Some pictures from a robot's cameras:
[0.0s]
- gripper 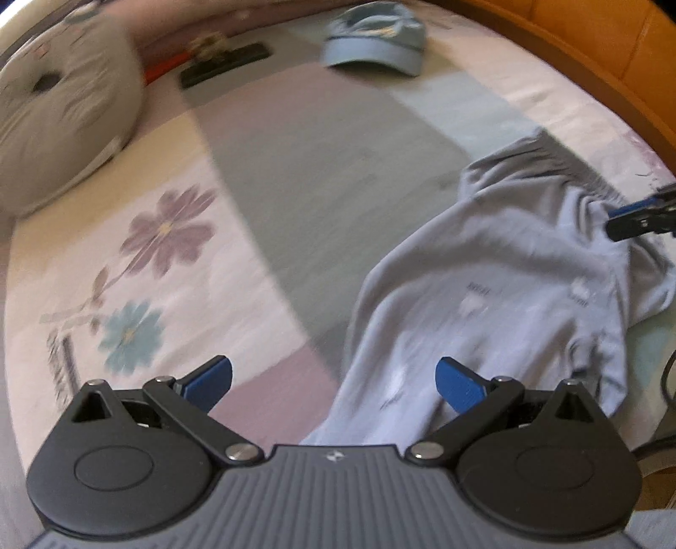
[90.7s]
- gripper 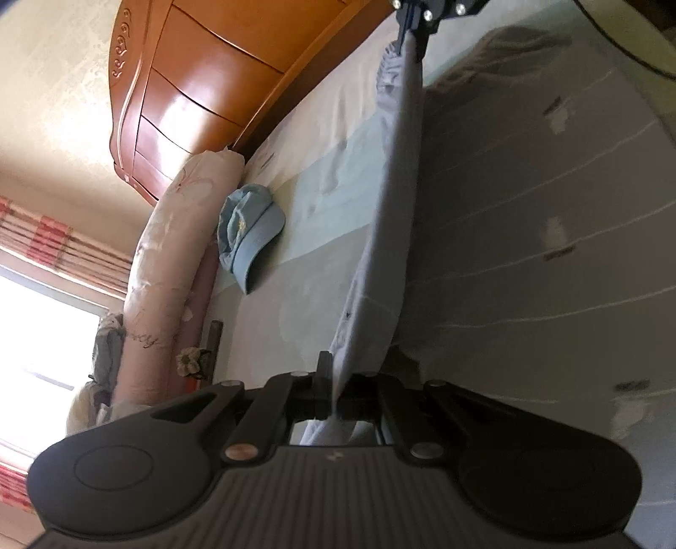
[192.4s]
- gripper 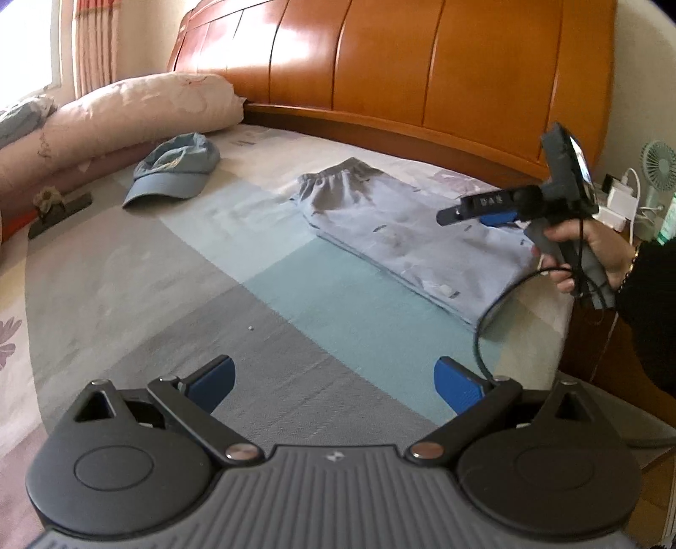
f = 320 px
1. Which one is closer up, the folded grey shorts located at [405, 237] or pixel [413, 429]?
Pixel [413, 429].
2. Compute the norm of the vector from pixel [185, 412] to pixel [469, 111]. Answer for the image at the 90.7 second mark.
~27.6 centimetres.
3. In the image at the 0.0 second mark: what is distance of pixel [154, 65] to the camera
~42.2 centimetres.
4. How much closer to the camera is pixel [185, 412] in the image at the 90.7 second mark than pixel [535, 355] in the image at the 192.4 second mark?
17.2 centimetres.
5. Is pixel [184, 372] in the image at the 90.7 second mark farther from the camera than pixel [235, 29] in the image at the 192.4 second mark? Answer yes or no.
No.
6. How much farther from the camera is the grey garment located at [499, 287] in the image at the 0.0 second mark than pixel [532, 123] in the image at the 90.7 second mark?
5.1 centimetres.
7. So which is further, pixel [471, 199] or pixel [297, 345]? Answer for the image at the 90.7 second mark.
Pixel [297, 345].
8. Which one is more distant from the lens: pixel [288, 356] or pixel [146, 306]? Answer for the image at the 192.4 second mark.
Pixel [146, 306].
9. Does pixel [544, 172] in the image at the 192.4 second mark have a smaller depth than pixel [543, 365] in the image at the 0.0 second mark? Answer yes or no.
No.
